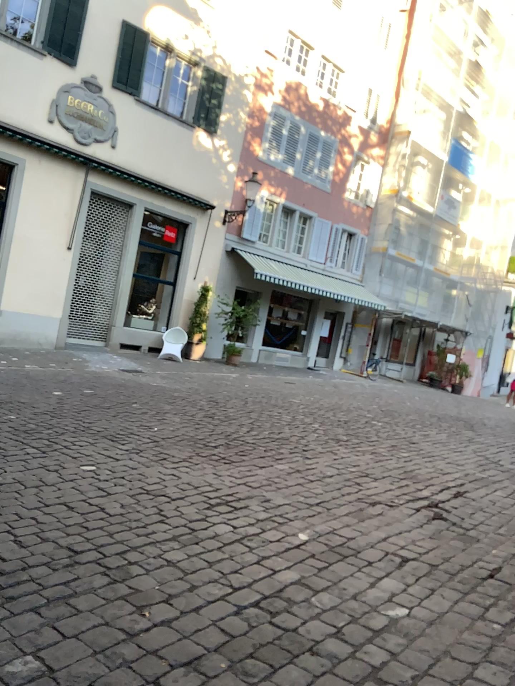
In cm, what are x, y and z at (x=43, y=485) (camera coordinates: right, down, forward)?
(-146, 102, 386)

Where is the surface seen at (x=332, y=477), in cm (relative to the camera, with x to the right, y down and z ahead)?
(66, 122, 487)

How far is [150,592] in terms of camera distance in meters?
2.51

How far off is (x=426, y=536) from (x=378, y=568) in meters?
0.75

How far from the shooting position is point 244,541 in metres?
3.22

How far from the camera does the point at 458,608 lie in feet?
8.66

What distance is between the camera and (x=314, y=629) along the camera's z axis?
2334 millimetres

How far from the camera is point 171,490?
404 cm

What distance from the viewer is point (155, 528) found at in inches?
129

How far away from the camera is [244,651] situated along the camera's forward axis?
214 cm

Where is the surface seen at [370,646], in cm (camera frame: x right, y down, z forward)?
(45, 124, 226)

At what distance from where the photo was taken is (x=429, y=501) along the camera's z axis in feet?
14.6

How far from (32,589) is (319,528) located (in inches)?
70.0

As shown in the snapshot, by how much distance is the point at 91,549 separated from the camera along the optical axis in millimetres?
2898
